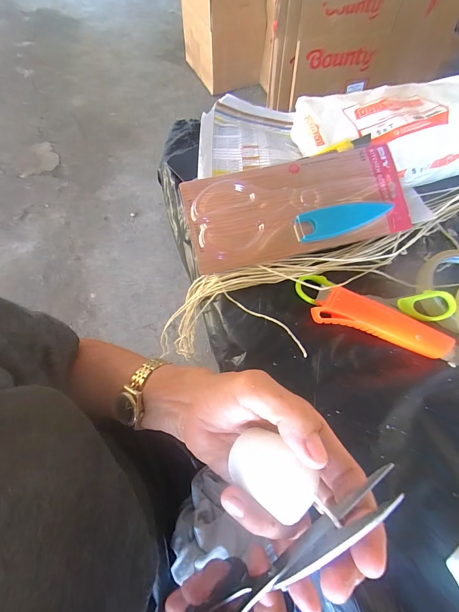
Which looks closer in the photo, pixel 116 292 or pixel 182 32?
pixel 116 292

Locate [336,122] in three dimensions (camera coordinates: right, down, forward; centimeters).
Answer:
(13.0, -22.1, 35.0)

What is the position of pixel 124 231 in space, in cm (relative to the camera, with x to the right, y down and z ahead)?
(-46.0, -32.7, 126.7)

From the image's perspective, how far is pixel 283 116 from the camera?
0.42m

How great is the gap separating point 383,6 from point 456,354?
1.51 meters

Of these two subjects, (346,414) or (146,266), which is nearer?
(346,414)

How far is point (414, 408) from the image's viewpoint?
0.846 feet

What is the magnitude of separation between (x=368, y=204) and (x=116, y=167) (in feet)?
4.80

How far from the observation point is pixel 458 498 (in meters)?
0.23

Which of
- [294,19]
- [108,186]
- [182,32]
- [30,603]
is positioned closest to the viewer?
[30,603]

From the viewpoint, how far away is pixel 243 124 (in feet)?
1.31

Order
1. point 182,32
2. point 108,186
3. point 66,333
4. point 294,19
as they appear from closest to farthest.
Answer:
1. point 66,333
2. point 294,19
3. point 108,186
4. point 182,32

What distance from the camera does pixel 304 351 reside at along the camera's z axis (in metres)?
0.27

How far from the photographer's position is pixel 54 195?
1358mm

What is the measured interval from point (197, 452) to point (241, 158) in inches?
13.14

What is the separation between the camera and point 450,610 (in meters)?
0.20

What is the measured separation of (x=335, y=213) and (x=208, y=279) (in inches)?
5.97

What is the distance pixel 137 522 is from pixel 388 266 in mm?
347

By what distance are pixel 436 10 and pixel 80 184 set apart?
1.66m

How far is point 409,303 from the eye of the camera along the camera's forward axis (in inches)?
11.44

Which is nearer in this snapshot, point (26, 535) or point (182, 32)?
point (26, 535)

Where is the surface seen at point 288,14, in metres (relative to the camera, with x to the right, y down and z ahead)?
(0.219, -1.083, 1.078)

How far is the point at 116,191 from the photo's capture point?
4.364 feet
